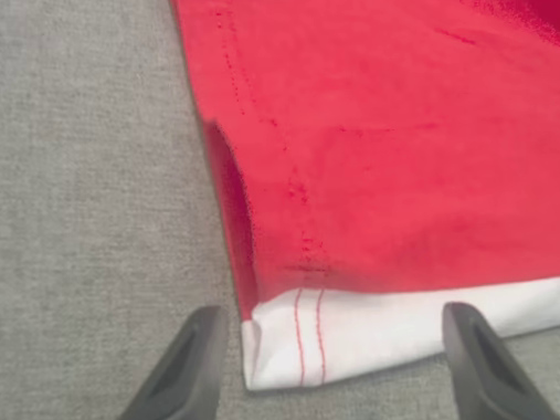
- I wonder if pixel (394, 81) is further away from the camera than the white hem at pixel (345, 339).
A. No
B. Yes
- B. Yes
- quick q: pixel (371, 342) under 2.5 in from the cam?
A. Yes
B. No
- B. No
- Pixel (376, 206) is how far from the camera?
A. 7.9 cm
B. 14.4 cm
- B. 14.4 cm
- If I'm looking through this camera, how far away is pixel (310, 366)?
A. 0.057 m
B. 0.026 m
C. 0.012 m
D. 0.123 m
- D. 0.123 m
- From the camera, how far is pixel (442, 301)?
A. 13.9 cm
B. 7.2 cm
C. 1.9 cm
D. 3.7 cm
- A. 13.9 cm
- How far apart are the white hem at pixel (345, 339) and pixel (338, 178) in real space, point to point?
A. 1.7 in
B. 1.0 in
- A. 1.7 in
